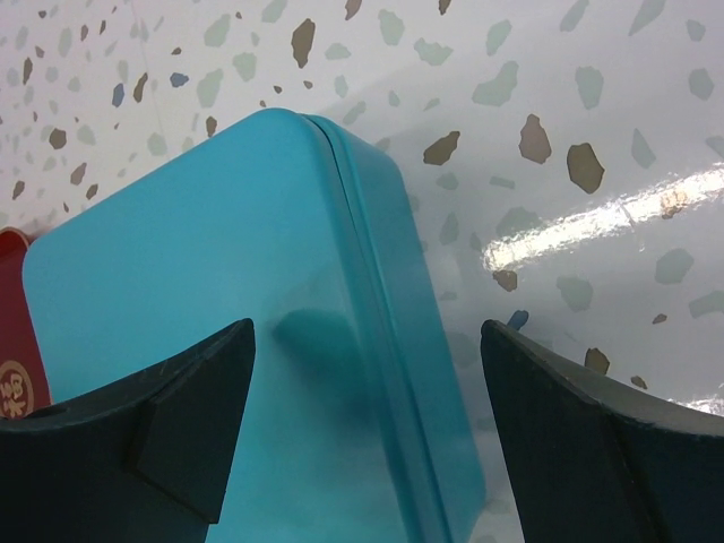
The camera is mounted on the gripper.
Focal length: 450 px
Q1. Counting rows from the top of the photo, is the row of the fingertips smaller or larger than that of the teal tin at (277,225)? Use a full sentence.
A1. The row number is larger for the fingertips.

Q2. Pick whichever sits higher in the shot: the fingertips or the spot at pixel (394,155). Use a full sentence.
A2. The spot at pixel (394,155) is higher in the shot.

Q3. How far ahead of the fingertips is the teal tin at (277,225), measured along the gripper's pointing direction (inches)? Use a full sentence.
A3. Moving straight along its axis, the tool tip reaches the level of the teal tin after 1.2 inches.

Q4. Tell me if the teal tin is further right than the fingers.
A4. No.

